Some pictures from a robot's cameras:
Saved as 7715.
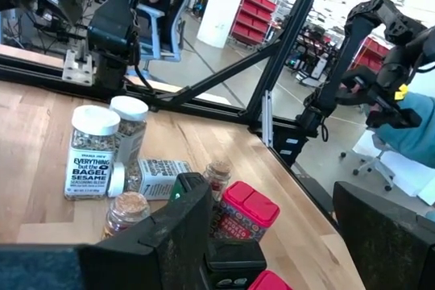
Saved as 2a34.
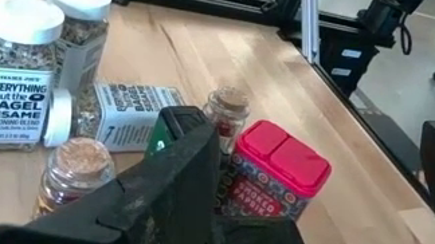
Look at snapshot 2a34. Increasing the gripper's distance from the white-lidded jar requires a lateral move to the right.
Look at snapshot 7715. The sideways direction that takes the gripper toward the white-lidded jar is left.
